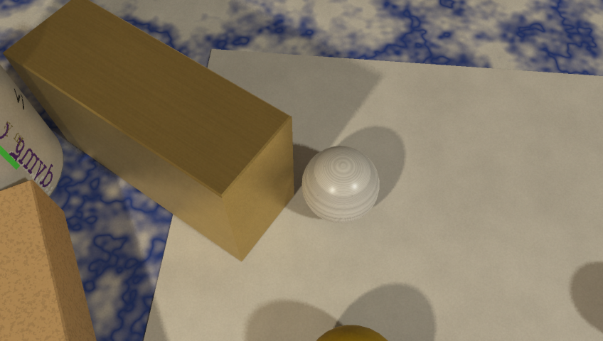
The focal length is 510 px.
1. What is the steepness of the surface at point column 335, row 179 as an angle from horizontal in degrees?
23
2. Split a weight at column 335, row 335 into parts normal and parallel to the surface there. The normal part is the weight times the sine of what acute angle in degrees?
37
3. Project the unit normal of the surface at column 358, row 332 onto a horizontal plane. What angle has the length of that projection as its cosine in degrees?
40
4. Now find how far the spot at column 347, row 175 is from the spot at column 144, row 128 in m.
0.095
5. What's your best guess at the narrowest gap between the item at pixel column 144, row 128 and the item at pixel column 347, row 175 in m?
0.005
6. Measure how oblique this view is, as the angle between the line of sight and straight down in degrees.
29
